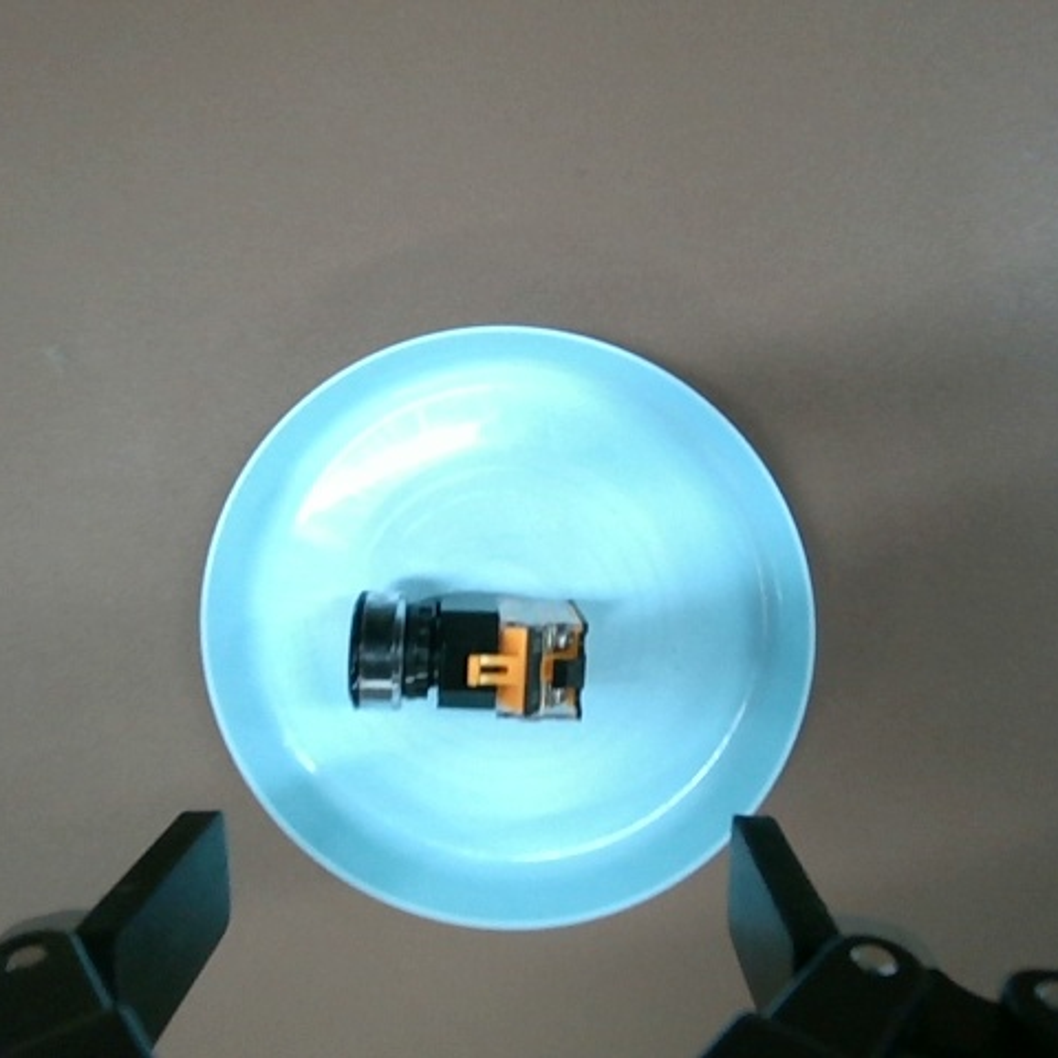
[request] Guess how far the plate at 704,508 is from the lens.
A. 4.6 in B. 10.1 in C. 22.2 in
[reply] B
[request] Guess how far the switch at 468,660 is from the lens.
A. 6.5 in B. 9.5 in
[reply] B
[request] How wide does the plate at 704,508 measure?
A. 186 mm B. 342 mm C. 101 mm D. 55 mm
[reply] A
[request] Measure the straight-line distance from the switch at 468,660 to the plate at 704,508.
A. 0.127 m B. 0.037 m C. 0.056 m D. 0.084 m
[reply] D
